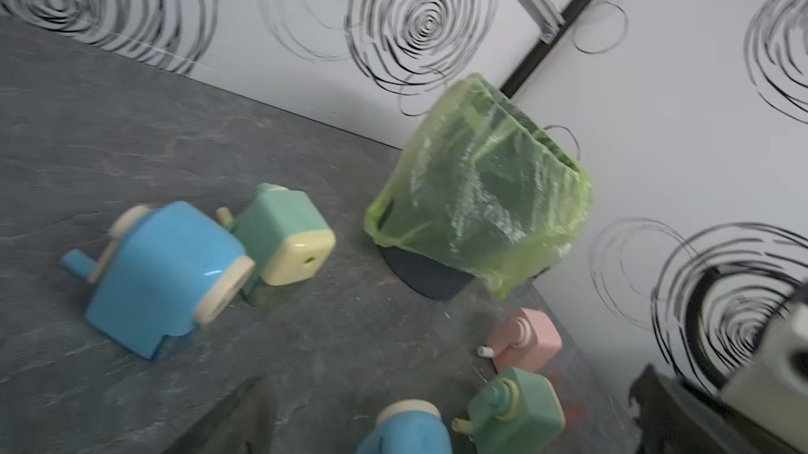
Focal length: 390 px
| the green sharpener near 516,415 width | 97 millimetres |
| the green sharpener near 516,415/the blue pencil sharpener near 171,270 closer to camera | the blue pencil sharpener |
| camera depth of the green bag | 415 millimetres |
